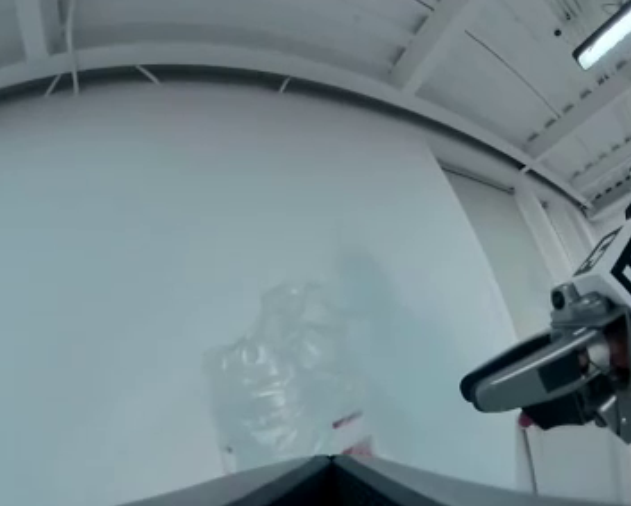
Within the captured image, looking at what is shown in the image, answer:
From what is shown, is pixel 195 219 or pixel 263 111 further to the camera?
pixel 263 111

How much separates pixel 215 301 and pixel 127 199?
1.650 ft

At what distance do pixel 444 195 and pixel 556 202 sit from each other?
10.184ft

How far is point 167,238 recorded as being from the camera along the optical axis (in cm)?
82.8

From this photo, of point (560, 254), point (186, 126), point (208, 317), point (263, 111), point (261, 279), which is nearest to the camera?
point (208, 317)

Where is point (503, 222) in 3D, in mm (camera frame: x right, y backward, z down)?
(1698, -2214, -340)

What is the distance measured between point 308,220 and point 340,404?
81.0cm

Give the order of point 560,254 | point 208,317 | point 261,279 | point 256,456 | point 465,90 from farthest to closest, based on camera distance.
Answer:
point 560,254 → point 465,90 → point 261,279 → point 208,317 → point 256,456

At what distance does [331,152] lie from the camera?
137.7 centimetres

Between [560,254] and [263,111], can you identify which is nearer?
[263,111]

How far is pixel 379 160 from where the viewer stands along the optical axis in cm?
151.3

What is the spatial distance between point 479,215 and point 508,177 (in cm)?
103.8

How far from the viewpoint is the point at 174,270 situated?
779 mm

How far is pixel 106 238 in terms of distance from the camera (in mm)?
756

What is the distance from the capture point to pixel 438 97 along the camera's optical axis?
1.967m

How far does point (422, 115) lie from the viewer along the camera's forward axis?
203.8cm

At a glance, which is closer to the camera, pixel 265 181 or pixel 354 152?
pixel 265 181

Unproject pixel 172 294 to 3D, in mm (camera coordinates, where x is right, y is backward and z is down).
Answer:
(-423, -738, 109)

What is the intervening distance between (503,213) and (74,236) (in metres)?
3.029

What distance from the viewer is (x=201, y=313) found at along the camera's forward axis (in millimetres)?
735

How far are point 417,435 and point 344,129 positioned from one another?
1565mm

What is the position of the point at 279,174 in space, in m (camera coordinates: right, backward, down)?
(-0.150, -1.156, -0.337)

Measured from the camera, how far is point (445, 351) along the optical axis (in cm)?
97.0
